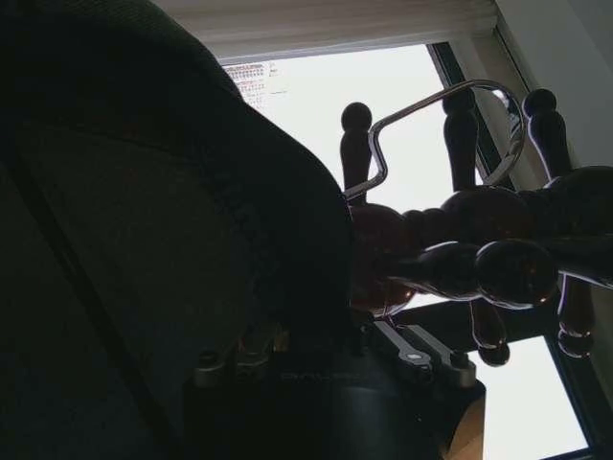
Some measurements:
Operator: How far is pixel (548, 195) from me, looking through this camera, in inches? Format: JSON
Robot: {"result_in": 11.7}
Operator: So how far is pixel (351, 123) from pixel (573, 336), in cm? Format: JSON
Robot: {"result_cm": 28.0}
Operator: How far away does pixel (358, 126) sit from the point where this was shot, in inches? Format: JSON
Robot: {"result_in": 13.4}
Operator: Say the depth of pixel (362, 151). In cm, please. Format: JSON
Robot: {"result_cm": 32.9}
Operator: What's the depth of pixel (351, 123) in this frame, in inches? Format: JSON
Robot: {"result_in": 13.3}
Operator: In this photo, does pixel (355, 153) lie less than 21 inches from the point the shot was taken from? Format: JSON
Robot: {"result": true}
